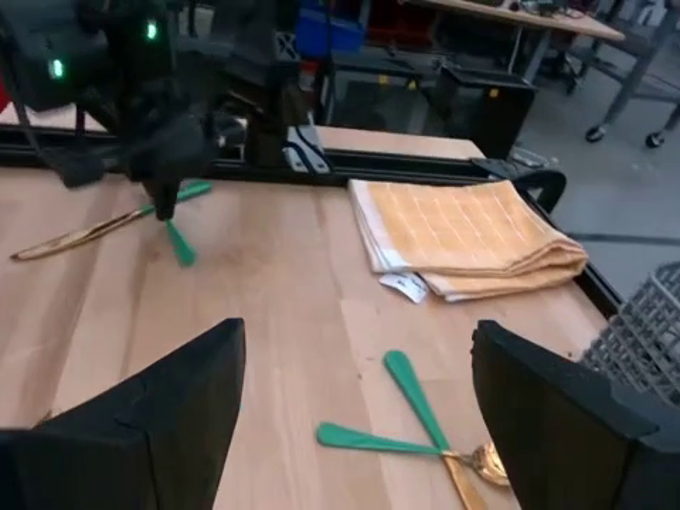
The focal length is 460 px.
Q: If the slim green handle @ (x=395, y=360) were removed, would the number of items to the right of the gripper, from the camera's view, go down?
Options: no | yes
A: yes
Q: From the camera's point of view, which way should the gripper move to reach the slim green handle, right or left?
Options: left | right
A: right
